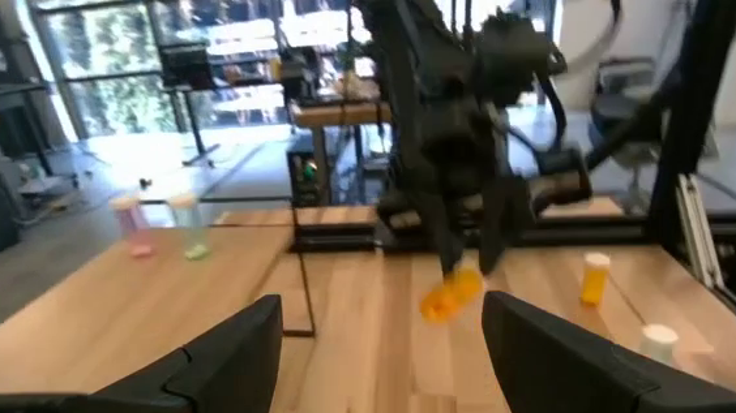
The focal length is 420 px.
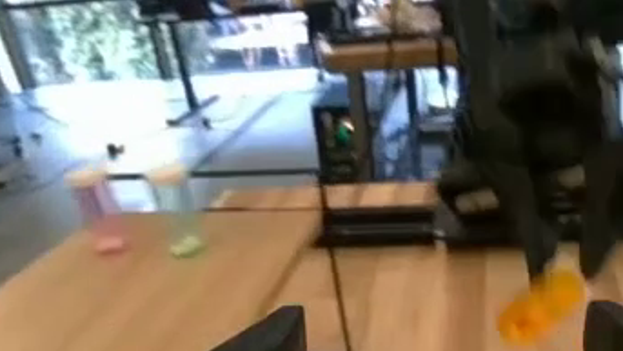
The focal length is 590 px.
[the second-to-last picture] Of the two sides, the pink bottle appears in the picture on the left.
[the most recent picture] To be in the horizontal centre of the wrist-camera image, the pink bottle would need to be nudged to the right.
